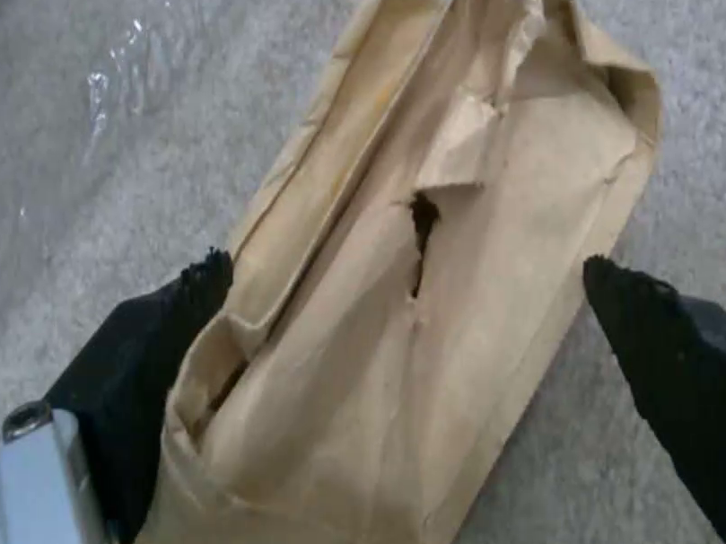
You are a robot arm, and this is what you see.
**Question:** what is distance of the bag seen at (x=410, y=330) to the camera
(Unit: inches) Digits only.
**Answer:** 4.5

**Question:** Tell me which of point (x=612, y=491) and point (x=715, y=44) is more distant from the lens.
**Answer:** point (x=715, y=44)

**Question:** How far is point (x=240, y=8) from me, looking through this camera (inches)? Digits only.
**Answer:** 9.4

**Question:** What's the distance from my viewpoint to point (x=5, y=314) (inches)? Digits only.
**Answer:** 7.3

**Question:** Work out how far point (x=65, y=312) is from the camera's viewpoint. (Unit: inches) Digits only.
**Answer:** 7.1

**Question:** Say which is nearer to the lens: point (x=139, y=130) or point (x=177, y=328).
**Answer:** point (x=177, y=328)

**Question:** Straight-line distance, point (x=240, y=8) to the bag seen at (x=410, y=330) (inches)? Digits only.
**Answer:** 7.5

